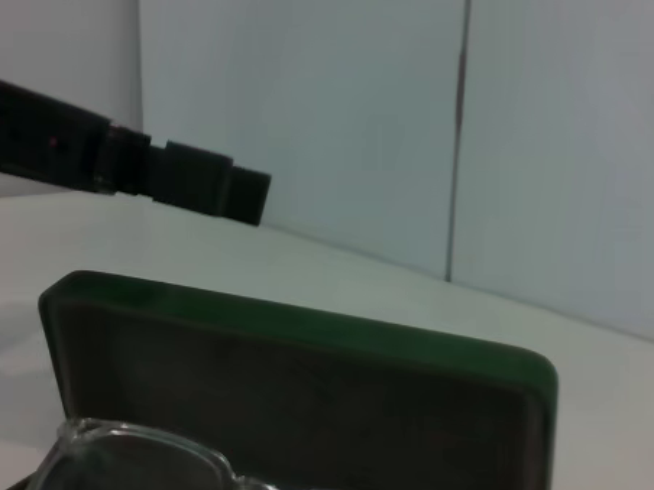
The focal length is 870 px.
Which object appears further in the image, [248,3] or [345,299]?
[248,3]

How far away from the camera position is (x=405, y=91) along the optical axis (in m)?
0.606

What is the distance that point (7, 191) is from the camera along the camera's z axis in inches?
30.26

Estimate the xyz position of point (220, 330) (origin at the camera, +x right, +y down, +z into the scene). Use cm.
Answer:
(-3.1, 2.5, 26.0)

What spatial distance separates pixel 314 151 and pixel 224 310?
426 mm

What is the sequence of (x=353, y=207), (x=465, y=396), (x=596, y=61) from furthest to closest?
(x=353, y=207), (x=596, y=61), (x=465, y=396)

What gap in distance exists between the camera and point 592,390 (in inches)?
17.18

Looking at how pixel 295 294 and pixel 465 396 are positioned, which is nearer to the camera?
pixel 465 396

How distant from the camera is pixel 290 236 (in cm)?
71.7

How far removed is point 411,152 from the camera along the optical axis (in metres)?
0.612

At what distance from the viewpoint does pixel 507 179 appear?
557 mm

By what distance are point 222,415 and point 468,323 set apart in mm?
281

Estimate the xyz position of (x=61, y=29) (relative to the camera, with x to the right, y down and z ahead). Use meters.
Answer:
(-0.227, -0.185, 0.761)

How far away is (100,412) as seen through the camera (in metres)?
0.290

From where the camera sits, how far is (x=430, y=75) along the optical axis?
0.589 metres

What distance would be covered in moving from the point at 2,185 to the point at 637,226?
52.7 cm

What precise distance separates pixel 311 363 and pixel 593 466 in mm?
164

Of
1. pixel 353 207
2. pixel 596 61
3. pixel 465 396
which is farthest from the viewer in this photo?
pixel 353 207

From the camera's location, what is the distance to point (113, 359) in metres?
0.278

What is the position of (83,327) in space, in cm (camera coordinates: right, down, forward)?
(-7.6, 2.6, 27.5)

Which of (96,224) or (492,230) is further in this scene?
(96,224)

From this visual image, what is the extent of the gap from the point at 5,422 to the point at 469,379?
0.213 meters

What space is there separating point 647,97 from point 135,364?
0.334 meters
